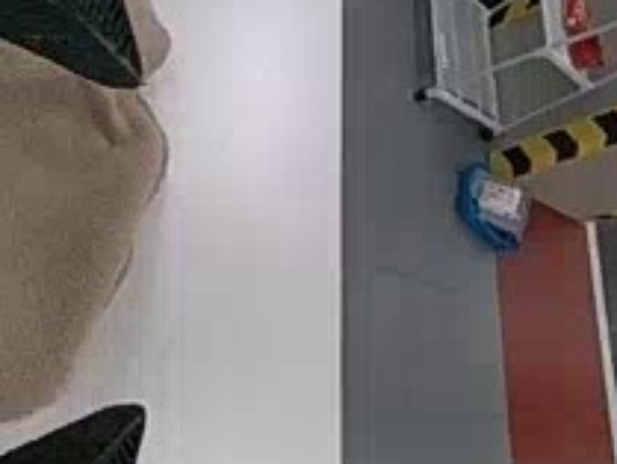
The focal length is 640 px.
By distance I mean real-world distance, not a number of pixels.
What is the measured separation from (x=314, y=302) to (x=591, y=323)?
8.310 ft

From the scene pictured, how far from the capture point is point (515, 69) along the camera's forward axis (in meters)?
2.405

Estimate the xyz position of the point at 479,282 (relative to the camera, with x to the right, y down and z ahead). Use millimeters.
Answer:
(598, 175, 2175)

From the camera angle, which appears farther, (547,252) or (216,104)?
(547,252)

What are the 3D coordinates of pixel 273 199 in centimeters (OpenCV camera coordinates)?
(-2.7, -2.7, 54.6)

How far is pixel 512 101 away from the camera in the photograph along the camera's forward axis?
2382mm

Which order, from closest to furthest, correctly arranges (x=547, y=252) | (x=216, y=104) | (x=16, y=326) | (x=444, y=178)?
(x=16, y=326) → (x=216, y=104) → (x=444, y=178) → (x=547, y=252)

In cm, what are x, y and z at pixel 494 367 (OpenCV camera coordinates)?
(63.6, 46.5, 211.8)

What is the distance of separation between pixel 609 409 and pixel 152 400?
270.2 centimetres

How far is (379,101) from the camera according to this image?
6.673ft

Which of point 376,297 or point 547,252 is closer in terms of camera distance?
point 376,297

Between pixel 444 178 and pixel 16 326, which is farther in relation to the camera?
pixel 444 178

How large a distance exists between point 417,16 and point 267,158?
195.9cm

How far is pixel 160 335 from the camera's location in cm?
45.4

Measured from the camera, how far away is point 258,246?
1.723 feet

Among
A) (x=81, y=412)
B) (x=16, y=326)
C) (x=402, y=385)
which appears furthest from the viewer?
(x=402, y=385)

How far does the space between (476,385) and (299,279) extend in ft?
5.392

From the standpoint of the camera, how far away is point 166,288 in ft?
1.527

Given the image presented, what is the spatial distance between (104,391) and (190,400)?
5.9cm

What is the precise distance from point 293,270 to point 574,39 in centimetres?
163.6

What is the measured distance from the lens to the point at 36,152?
1.214 ft

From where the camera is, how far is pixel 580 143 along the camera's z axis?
7.110 ft

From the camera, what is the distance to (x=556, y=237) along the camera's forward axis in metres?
2.684
